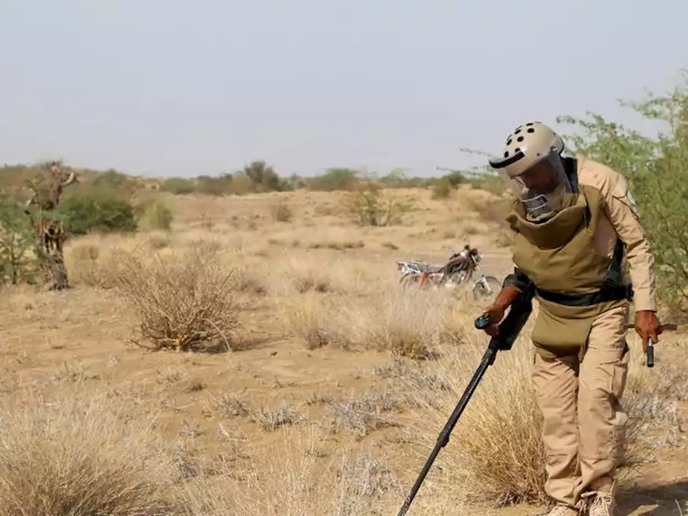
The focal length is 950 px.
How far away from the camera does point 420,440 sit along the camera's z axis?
565cm

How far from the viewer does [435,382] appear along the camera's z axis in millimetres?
6438

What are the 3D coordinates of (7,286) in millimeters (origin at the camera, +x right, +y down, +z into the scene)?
(-5062, 435, 14455)

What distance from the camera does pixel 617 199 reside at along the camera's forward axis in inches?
159

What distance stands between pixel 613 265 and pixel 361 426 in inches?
102

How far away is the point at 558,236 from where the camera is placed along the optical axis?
405cm

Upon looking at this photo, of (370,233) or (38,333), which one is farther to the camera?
(370,233)

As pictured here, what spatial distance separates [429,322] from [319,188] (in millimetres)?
58534

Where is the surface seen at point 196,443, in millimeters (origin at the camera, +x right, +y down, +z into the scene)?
(-927, 1173, 6035)

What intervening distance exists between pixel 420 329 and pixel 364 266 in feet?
32.9

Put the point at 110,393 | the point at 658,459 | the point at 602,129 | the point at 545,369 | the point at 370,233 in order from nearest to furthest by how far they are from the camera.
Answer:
the point at 545,369, the point at 658,459, the point at 110,393, the point at 602,129, the point at 370,233

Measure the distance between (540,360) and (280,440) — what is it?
2.25 m

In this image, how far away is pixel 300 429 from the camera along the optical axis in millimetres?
6280

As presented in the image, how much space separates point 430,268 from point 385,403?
7.86 metres

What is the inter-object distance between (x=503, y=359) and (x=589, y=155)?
566cm

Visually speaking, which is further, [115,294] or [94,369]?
[115,294]

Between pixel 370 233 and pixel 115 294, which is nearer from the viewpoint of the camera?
pixel 115 294

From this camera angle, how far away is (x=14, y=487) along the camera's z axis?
4248 mm

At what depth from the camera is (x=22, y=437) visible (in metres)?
4.35

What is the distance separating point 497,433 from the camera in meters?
4.70

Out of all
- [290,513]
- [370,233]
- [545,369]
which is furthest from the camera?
[370,233]

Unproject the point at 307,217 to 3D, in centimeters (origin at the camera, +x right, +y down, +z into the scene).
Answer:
(-155, -174, 4104)

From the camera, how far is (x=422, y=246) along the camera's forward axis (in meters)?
27.6
